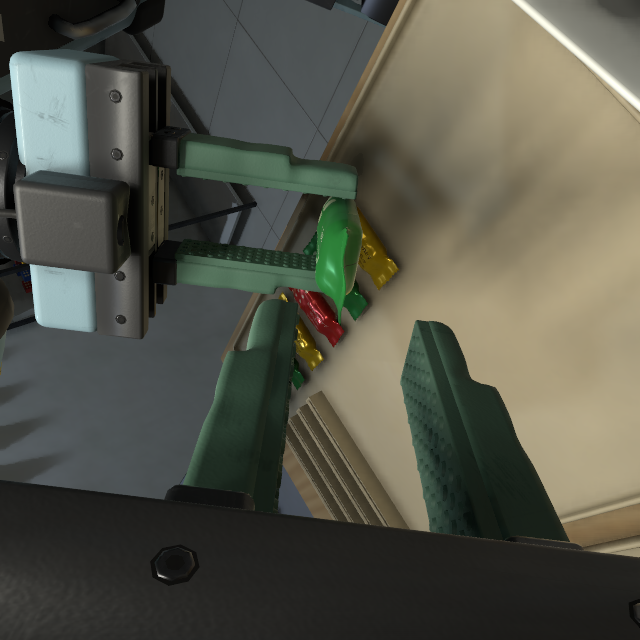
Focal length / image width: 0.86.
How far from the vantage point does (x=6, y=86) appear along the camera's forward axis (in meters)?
0.50

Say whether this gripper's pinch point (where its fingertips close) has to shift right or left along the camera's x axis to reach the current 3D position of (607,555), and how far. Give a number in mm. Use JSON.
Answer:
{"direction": "right", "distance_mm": 26}

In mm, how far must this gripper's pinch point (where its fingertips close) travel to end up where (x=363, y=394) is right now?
405

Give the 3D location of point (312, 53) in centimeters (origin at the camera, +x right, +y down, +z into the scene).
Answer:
(-2.2, -78.2, 163.2)

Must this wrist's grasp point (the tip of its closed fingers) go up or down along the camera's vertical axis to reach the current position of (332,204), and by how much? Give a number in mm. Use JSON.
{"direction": "up", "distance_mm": 54}

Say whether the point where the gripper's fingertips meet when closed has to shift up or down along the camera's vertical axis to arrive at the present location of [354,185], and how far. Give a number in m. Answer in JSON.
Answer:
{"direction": "up", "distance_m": 0.062}

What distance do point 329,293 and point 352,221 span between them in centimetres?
2.9

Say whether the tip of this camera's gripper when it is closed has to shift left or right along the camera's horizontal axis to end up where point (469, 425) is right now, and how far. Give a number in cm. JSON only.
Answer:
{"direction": "right", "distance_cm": 2.0}

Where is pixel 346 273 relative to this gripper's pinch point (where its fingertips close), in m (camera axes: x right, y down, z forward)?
(0.001, -0.023, 0.054)

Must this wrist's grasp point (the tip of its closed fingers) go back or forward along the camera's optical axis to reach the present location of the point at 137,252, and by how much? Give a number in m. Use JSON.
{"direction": "forward", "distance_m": 0.077}

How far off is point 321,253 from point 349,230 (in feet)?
0.05

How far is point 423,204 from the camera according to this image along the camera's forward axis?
405 mm

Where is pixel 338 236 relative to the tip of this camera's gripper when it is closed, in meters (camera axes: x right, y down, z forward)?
(-0.002, -0.036, 0.049)

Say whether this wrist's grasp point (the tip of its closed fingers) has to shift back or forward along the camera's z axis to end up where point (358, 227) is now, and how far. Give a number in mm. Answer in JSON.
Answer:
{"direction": "forward", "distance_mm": 56}

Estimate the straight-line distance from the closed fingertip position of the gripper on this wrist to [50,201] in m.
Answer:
0.12

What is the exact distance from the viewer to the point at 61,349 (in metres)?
1.97

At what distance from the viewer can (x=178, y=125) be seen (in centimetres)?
228.8

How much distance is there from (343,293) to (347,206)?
4.6cm

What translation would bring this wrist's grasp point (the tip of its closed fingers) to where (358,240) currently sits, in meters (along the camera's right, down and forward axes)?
(0.006, -0.036, 0.055)

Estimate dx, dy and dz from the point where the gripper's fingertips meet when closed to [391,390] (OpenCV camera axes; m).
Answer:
(0.057, 0.059, 0.360)
